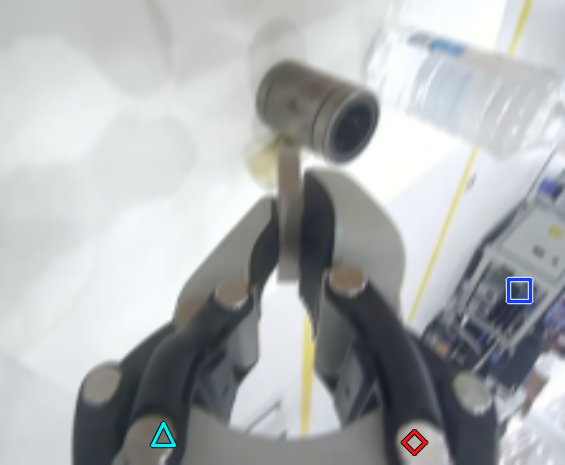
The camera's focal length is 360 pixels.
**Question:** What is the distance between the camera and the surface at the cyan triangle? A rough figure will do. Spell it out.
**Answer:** seven centimetres

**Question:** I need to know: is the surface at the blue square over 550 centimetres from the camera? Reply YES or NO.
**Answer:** NO

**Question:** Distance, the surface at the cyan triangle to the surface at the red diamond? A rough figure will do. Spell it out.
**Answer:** four centimetres

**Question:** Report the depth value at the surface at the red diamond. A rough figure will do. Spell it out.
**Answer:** seven centimetres

